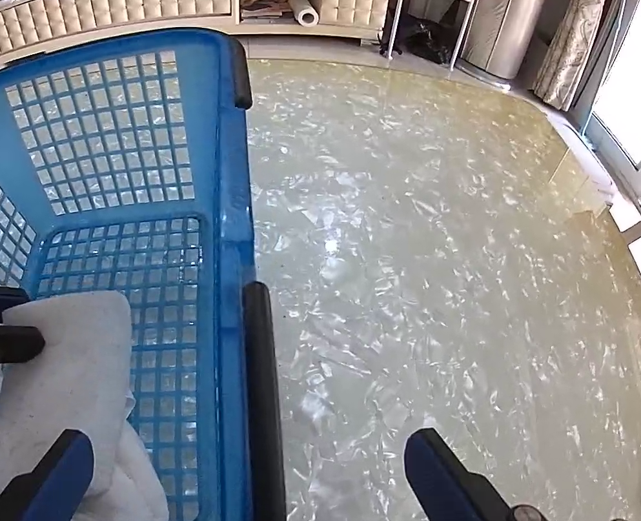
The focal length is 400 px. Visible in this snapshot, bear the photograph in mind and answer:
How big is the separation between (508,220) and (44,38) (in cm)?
172.5

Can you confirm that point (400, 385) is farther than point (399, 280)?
No

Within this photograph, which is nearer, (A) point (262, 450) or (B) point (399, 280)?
(A) point (262, 450)

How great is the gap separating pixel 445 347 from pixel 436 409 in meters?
0.042

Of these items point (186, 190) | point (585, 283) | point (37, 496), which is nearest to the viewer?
point (37, 496)

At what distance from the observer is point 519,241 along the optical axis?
0.310m

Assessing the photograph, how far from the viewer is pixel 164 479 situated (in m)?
0.161

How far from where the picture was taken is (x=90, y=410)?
0.115 m

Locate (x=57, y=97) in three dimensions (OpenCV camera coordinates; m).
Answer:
(-0.143, -0.101, 0.176)

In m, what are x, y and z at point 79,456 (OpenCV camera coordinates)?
(-0.063, 0.051, 0.081)

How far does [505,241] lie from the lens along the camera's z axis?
30.6cm

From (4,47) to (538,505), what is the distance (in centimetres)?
198.4

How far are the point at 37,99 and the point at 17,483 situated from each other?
0.681 feet

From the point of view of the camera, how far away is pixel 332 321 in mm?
235

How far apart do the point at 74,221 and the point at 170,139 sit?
98 millimetres

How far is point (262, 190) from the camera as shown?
0.963ft

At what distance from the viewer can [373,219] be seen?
29.2 centimetres

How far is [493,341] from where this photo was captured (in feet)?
0.808

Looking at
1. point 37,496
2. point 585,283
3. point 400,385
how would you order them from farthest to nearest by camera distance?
point 585,283 → point 400,385 → point 37,496

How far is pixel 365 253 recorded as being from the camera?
0.271 meters

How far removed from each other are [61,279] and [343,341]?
0.186m

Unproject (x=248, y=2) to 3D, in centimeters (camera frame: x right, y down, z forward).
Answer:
(-24.0, -108.9, 137.4)

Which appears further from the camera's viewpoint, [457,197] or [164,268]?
[457,197]
